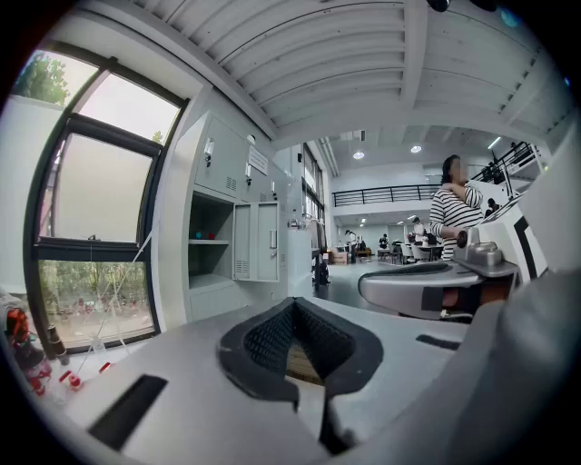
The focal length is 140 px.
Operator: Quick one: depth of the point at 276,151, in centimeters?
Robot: 205.0 cm
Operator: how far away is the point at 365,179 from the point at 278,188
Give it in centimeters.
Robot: 653.2 cm
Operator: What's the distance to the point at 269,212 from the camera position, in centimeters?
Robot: 71.2 cm
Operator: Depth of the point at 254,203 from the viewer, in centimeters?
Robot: 70.8 cm
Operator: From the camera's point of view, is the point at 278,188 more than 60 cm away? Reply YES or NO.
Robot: YES
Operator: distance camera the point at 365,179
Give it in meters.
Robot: 6.033 m
